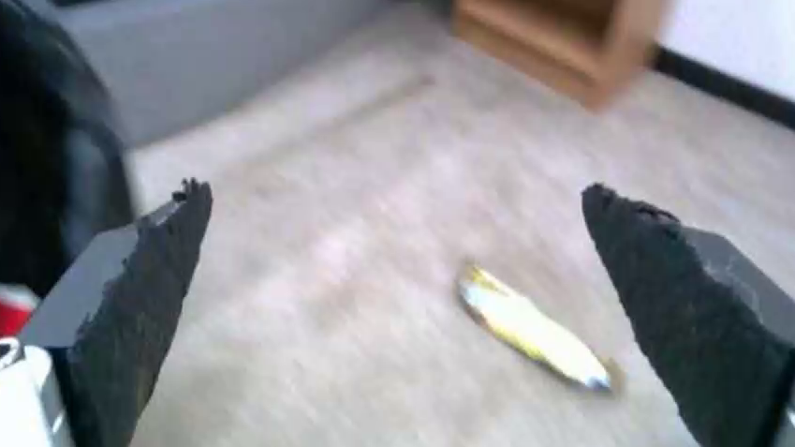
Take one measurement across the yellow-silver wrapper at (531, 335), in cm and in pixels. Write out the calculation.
Real size ≈ 5.4 cm
Endpoints: (520, 352), (546, 315)
Size in the image = sqrt((546 - 520)^2 + (352 - 315)^2) = 45 px
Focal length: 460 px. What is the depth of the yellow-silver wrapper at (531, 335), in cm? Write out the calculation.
Depth = focal length * real size / size in the image = 460 * 5.4 / 45 = 55.2 cm
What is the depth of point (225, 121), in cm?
86.1
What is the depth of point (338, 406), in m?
0.505
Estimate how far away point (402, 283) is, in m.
0.631
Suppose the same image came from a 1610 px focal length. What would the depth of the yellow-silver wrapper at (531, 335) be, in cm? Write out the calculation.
Depth = focal length * real size / size in the image = 1610 * 5.4 / 45 = 193.2 cm
